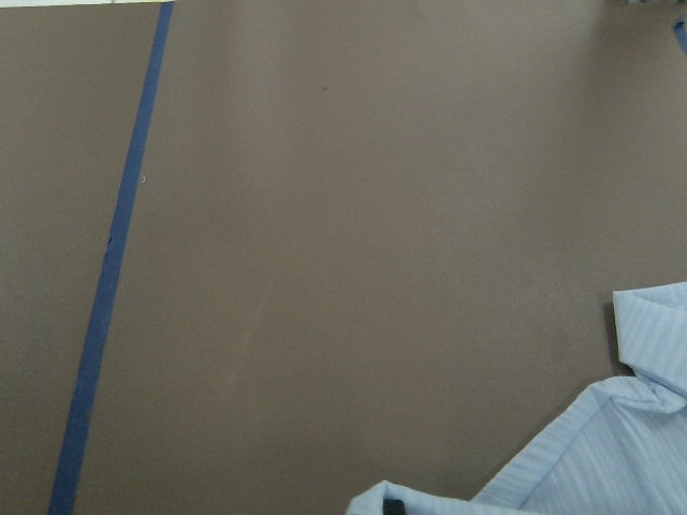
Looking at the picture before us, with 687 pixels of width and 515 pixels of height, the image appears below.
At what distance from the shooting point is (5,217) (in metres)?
0.281

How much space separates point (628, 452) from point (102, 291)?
0.257 m

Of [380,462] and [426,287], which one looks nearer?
[380,462]

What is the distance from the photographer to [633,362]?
0.235 metres

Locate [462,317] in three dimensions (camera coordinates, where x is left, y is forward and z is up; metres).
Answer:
(-0.059, 0.249, -0.028)

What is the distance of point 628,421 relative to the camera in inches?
8.65

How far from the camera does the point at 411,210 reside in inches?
11.29

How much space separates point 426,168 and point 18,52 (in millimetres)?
311

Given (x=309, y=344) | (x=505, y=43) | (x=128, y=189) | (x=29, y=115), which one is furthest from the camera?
(x=505, y=43)

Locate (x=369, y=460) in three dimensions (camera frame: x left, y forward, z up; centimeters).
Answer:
(-1.1, 21.1, -8.5)

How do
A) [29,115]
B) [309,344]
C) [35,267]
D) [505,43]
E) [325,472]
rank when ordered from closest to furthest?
[325,472] < [309,344] < [35,267] < [29,115] < [505,43]

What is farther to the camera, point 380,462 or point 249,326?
point 249,326

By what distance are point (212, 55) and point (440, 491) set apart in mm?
322

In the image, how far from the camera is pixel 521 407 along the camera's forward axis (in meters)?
0.224

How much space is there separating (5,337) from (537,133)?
323mm

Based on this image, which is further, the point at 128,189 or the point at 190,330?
the point at 128,189

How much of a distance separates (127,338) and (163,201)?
86 millimetres

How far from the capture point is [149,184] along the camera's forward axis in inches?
11.63

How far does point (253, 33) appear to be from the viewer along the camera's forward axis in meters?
0.379

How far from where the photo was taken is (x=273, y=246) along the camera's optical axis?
27.2 centimetres

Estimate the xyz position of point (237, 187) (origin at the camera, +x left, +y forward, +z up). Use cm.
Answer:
(6.3, 29.5, 4.3)

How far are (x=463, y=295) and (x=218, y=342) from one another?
4.90 inches

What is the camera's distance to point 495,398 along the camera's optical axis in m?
0.226
